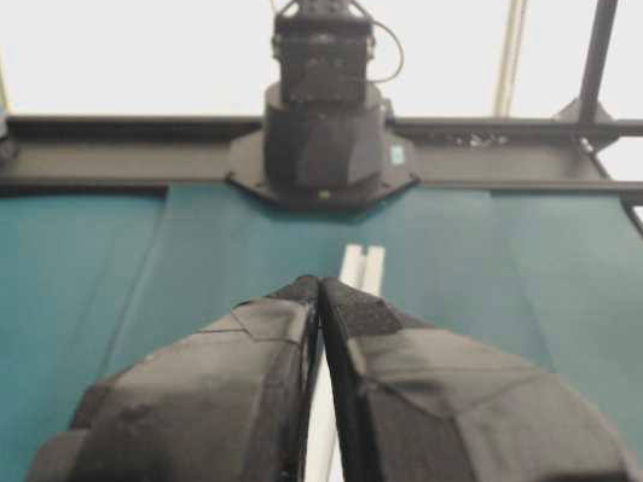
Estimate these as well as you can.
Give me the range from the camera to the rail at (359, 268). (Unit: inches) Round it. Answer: Roughly 24 in.
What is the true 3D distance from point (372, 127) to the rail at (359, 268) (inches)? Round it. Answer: Roughly 6 in.
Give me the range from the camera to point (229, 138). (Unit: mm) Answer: Roughly 865 mm.
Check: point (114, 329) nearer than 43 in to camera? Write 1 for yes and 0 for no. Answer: 1
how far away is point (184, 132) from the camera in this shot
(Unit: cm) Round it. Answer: Roughly 88 cm.
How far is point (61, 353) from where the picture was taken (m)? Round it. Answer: Roughly 0.52 m.
